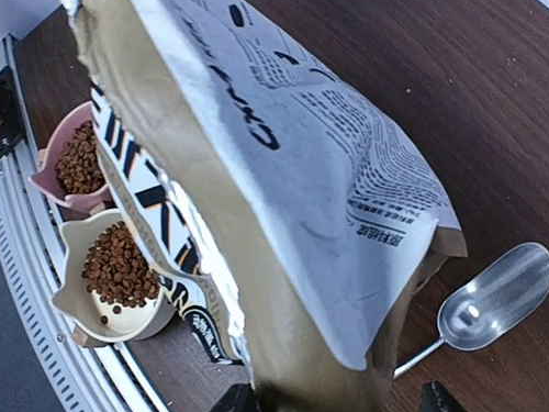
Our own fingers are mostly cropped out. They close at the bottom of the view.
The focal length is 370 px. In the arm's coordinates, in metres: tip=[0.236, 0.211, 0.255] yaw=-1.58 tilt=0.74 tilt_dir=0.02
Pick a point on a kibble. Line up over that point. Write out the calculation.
Kibble: pixel (116, 273)
Where the gripper would land: (336, 401)
Offset right in the image ≈ -0.212 m
Offset up in the image ≈ 0.062 m
Image right, in the arm's axes = (cos(yaw), sin(yaw)) = (cos(-1.58), sin(-1.58)) = (-0.009, -1.000)
Image up, in the arm's axes = (-sin(yaw), cos(yaw)) = (1.000, -0.009)
Move = offset right × image right + offset up × image up = -0.212 × (-0.009, -1.000) + 0.062 × (1.000, -0.009) = (0.064, 0.211) m
New position = tip + move = (0.236, 0.211) + (0.064, 0.211) = (0.300, 0.422) m
Distance to move = √(0.064² + 0.211²) = 0.220 m
Lined up before moving (within 0.02 m)? 0.220 ≥ 0.02, so no
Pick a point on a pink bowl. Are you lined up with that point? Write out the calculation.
Pink bowl: pixel (45, 181)
Where the gripper would land: (336, 401)
Offset right in the image ≈ -0.322 m
Offset up in the image ≈ 0.155 m
Image right, in the arm's axes = (cos(yaw), sin(yaw)) = (cos(-1.58), sin(-1.58)) = (-0.009, -1.000)
Image up, in the arm's axes = (-sin(yaw), cos(yaw)) = (1.000, -0.009)
Move = offset right × image right + offset up × image up = -0.322 × (-0.009, -1.000) + 0.155 × (1.000, -0.009) = (0.158, 0.321) m
New position = tip + move = (0.236, 0.211) + (0.158, 0.321) = (0.394, 0.532) m
Distance to move = √(0.158² + 0.321²) = 0.358 m
Lined up (within 0.02 m)? 0.358 ≥ 0.02, so no
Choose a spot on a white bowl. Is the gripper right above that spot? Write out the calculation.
White bowl: pixel (138, 322)
Where the gripper would land: (336, 401)
Offset right in the image ≈ -0.194 m
Offset up in the image ≈ 0.017 m
Image right, in the arm's axes = (cos(yaw), sin(yaw)) = (cos(-1.58), sin(-1.58)) = (-0.009, -1.000)
Image up, in the arm's axes = (-sin(yaw), cos(yaw)) = (1.000, -0.009)
Move = offset right × image right + offset up × image up = -0.194 × (-0.009, -1.000) + 0.017 × (1.000, -0.009) = (0.019, 0.194) m
New position = tip + move = (0.236, 0.211) + (0.019, 0.194) = (0.255, 0.405) m
Distance to move = √(0.019² + 0.194²) = 0.195 m
Lined up (within 0.02 m)? 0.195 ≥ 0.02, so no
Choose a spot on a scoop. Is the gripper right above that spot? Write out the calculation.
Scoop: pixel (502, 297)
Where the gripper would land: (336, 401)
Offset right in the image ≈ 0.133 m
Offset up in the image ≈ 0.035 m
Image right, in the arm's axes = (cos(yaw), sin(yaw)) = (cos(-1.58), sin(-1.58)) = (-0.009, -1.000)
Image up, in the arm's axes = (-sin(yaw), cos(yaw)) = (1.000, -0.009)
Move = offset right × image right + offset up × image up = 0.133 × (-0.009, -1.000) + 0.035 × (1.000, -0.009) = (0.034, -0.133) m
New position = tip + move = (0.236, 0.211) + (0.034, -0.133) = (0.270, 0.078) m
Distance to move = √(0.034² + (-0.133)²) = 0.137 m
Lined up (within 0.02 m)? 0.137 ≥ 0.02, so no
